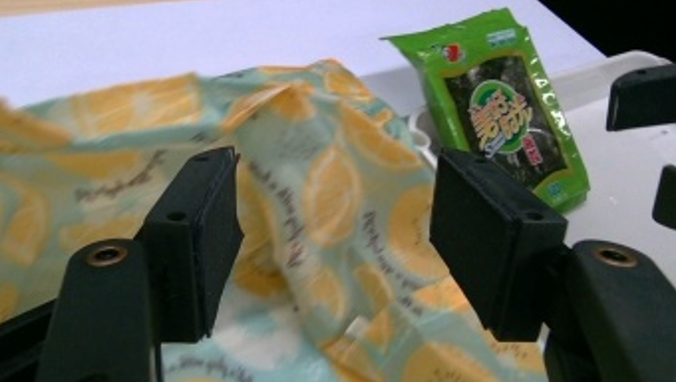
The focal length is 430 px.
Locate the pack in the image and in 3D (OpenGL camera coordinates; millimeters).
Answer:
(502,122), at (109, 46, -295)

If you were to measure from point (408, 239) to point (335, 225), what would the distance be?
0.041 m

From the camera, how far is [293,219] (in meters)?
0.185

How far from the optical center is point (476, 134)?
0.283 m

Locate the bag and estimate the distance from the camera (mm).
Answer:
(325, 190), 188 mm

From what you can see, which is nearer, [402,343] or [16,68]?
[402,343]

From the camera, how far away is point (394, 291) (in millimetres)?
202

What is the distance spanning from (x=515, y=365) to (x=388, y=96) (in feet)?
0.754

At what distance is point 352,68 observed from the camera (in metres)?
0.361

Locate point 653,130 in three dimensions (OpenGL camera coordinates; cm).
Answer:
(29.0, 5.6, -41.5)

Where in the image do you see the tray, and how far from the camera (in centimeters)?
(643, 182), 36.6 centimeters

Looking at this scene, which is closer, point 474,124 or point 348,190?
point 348,190

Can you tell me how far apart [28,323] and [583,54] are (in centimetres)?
53.8

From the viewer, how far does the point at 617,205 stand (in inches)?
13.40

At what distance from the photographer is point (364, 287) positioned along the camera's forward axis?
0.211 m

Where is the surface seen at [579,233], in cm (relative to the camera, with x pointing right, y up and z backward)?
(16.8, -3.0, -31.3)

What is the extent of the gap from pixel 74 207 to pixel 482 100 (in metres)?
0.247

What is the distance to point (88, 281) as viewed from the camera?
0.059 m

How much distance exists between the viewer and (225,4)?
36.9 cm
